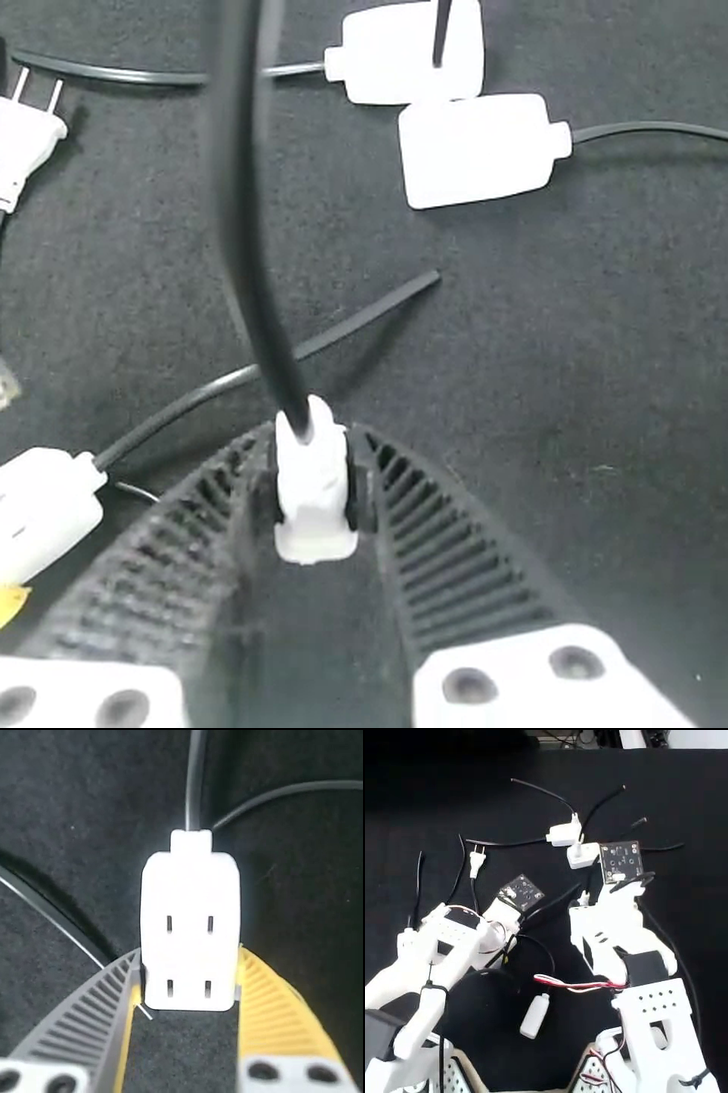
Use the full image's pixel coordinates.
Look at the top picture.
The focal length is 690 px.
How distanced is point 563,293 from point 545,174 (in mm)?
39

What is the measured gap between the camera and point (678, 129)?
0.235 meters

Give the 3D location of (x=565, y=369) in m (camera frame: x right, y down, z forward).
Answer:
(0.063, 0.002, 0.218)

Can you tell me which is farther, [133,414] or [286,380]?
[133,414]

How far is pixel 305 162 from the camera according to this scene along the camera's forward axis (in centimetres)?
24.6

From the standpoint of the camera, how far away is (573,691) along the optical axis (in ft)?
0.242

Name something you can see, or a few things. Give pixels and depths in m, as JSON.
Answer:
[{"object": "held outlet socket", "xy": [7, 517], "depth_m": 0.199}, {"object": "small white two-prong plug", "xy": [309, 488], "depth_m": 0.119}]

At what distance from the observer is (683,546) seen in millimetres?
201

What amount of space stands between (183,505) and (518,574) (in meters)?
0.049

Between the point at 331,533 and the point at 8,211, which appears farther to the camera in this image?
the point at 8,211

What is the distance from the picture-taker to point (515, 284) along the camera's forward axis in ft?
0.744

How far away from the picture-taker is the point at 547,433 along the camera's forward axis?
0.699 ft

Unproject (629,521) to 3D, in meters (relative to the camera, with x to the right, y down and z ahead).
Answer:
(0.078, 0.046, 0.204)

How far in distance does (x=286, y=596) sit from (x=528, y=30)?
0.214m

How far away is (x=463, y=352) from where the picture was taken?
222 mm

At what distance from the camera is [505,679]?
0.247 ft

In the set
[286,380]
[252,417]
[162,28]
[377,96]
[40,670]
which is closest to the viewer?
[40,670]

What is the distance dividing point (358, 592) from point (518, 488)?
0.187 ft
